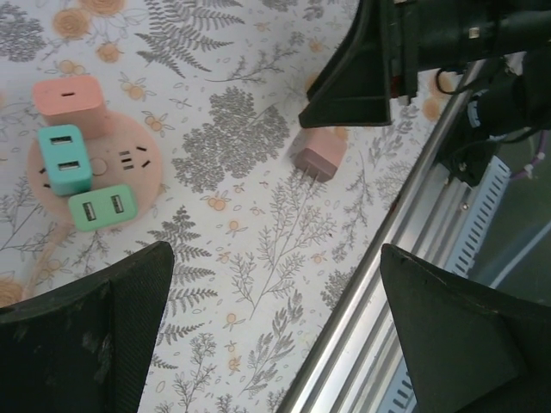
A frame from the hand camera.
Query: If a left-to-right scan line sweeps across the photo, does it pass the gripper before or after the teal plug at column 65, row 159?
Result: after
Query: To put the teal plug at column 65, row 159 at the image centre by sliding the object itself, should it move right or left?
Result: right
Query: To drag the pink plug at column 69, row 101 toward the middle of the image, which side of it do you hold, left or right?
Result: right
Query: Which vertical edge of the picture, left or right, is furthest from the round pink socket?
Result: right
